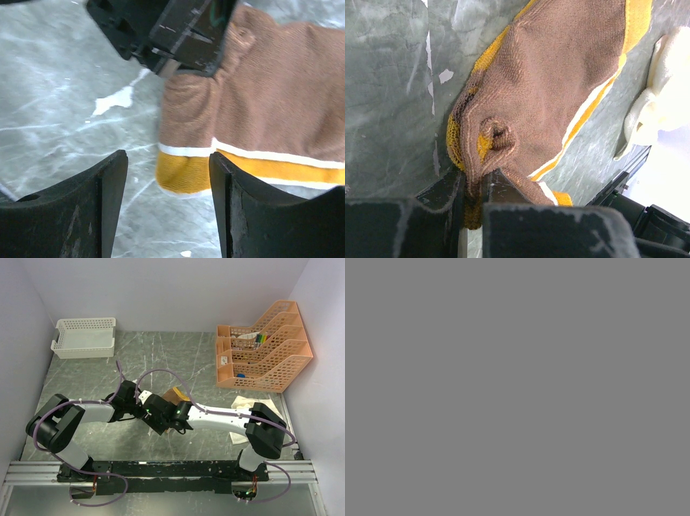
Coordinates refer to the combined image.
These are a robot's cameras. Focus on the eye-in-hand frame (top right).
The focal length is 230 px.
**Question:** How much lateral travel brings the tool tip in line with the brown towel @ column 552, row 80? [cm] Leave out the unit. Positive means left.
**Answer:** -4.9

**Question:** In the approach direction, what's the distance between the fingertips and the brown towel @ column 552, row 80? [cm] Leave out the unit.
**Answer:** 4.7

